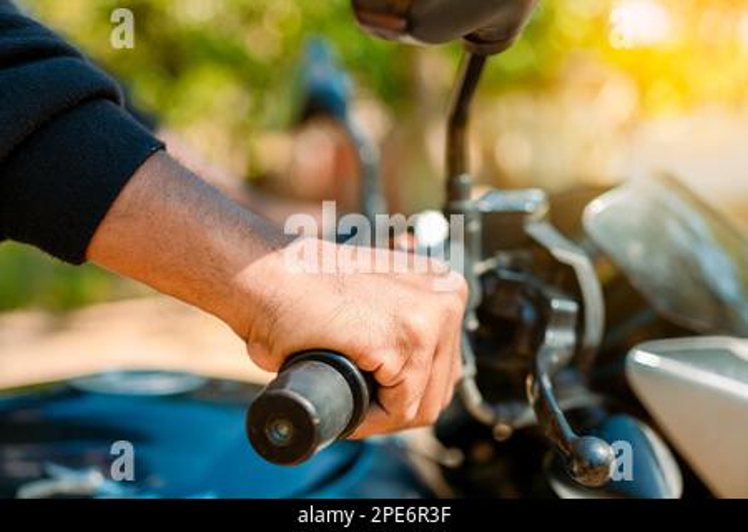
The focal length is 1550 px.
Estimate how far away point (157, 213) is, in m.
0.81
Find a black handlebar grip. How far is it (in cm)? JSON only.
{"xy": [308, 408], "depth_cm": 72.3}
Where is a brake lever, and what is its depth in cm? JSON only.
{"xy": [546, 403], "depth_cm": 86.4}
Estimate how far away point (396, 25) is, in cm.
78.5
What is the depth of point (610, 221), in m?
1.00
